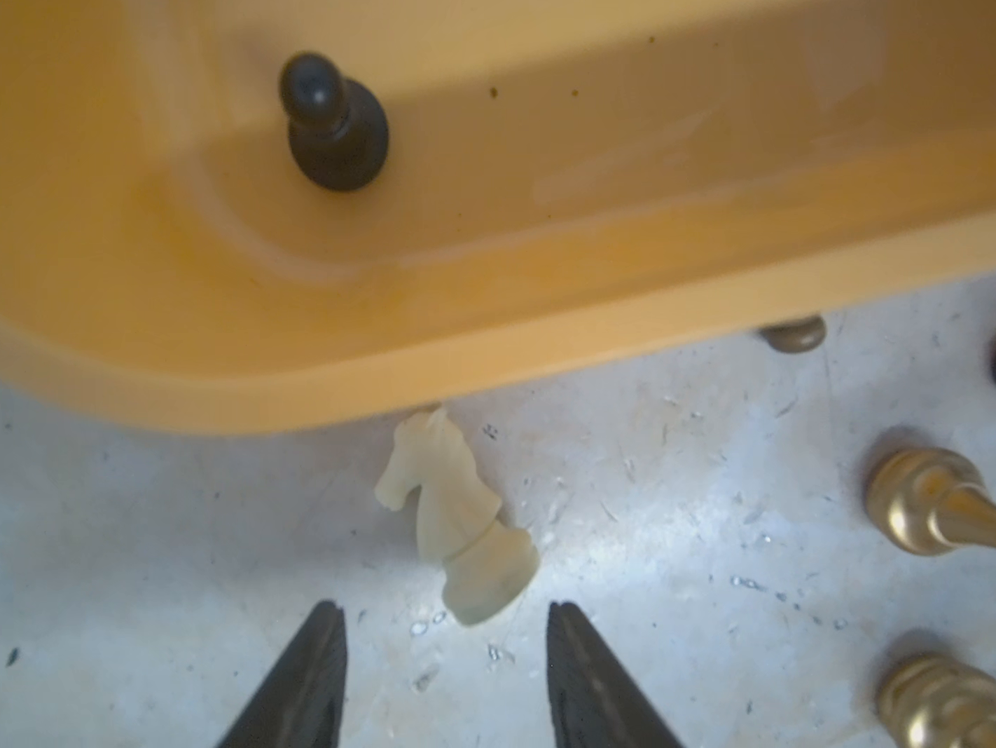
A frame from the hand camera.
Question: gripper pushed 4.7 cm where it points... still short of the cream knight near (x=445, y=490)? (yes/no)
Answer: No.

